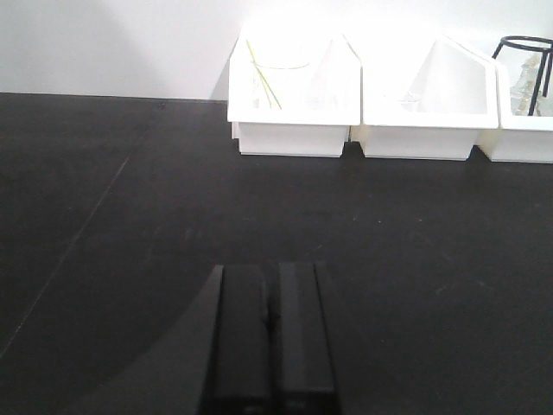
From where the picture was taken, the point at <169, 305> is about 0.316 meters away.
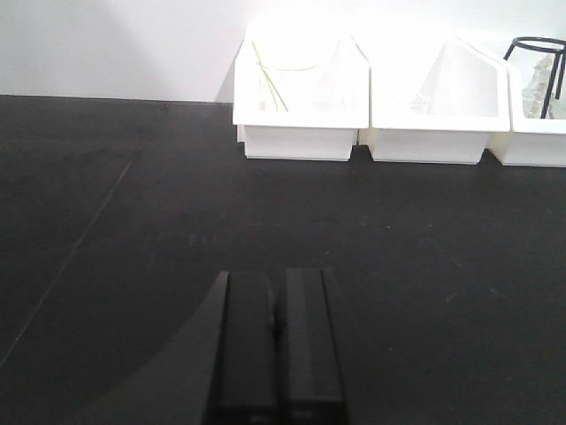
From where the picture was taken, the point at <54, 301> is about 0.324 meters away.
